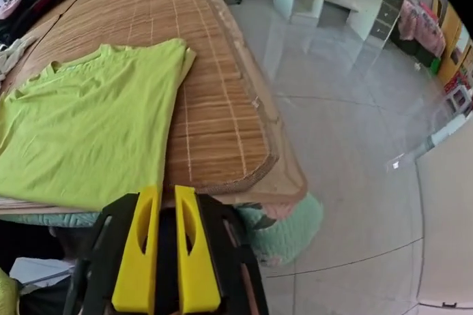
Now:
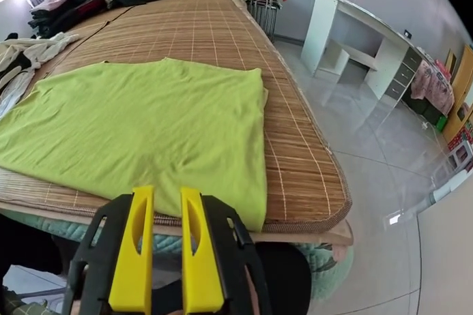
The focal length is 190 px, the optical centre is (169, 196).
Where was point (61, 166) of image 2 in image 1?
[23, 171]
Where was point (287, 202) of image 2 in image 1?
[192, 168]
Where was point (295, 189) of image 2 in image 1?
[204, 152]
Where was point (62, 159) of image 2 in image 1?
[23, 165]
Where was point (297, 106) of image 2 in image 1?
[228, 62]
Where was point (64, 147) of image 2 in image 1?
[24, 154]
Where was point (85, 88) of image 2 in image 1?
[39, 93]
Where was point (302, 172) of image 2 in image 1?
[214, 133]
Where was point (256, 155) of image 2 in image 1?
[160, 128]
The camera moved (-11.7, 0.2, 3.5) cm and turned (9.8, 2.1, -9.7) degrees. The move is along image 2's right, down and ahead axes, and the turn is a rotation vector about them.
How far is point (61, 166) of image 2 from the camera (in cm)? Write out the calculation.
Match in image 1: (23, 171)
Lens distortion: too large to triangulate
Estimated depth ~ 25.9 cm
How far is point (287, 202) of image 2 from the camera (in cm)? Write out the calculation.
Match in image 1: (192, 168)
Lens distortion: too large to triangulate
Estimated depth ~ 20.1 cm
